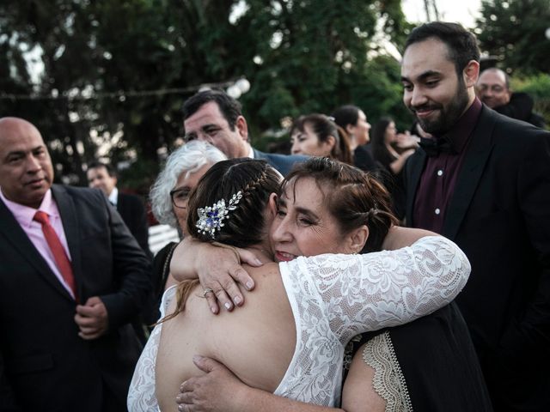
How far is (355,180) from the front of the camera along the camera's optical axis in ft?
6.40

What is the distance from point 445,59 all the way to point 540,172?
723mm

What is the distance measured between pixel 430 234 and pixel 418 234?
6 cm

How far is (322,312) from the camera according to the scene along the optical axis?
162cm

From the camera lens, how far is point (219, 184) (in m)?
2.01

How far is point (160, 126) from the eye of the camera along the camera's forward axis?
21203mm

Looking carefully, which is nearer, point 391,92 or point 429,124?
point 429,124

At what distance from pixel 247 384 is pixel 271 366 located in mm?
106

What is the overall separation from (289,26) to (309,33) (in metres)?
1.17

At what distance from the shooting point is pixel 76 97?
20.3 metres

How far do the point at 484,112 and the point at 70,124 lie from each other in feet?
65.5

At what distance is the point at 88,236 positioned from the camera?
11.2ft

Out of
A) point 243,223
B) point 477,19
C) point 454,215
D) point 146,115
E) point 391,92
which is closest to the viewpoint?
point 243,223

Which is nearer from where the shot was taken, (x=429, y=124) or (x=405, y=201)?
(x=429, y=124)

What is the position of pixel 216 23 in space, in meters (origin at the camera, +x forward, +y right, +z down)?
(19.03, -2.03, -6.28)

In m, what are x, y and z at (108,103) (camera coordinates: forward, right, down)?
(20.56, -6.18, -3.82)

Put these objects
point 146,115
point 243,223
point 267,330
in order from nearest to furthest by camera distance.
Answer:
point 267,330, point 243,223, point 146,115

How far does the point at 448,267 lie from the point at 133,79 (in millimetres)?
21123

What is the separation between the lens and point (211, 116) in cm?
374

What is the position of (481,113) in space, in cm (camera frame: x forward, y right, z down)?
(272, 102, -45)

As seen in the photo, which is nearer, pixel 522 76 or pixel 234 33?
pixel 234 33

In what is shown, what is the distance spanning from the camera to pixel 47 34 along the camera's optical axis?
20.0 m

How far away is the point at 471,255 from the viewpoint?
2504 millimetres
